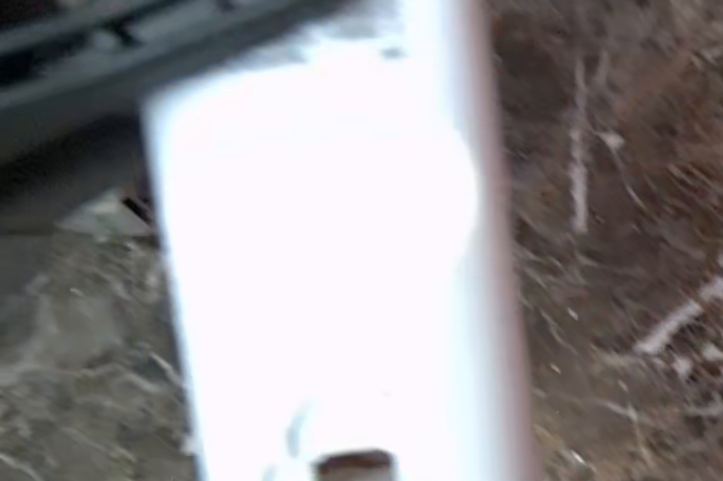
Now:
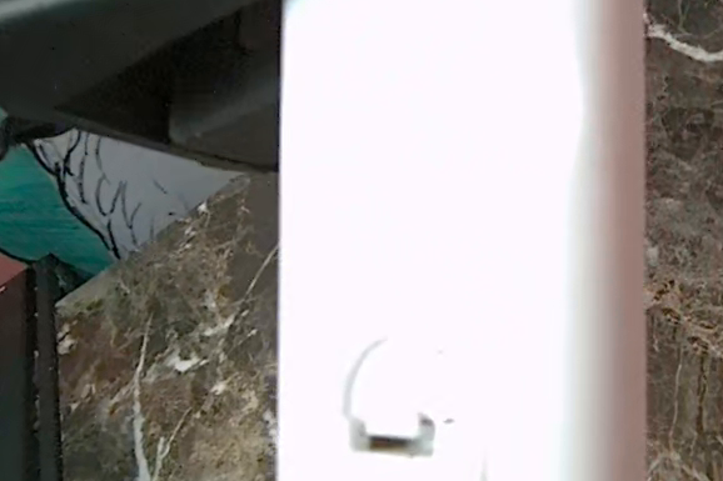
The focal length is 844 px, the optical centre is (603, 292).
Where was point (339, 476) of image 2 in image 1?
moved
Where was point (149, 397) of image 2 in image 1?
out of view
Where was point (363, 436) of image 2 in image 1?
moved
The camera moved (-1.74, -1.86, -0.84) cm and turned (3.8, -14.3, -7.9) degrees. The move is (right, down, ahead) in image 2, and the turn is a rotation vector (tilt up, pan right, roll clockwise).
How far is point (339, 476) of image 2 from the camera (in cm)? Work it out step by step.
Same point in image 1: it moved, so can't triangulate
Estimated depth ≈ 10.0 cm
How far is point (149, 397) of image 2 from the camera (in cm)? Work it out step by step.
Same point in image 1: out of view, so can't triangulate
Estimated depth ≈ 44.3 cm
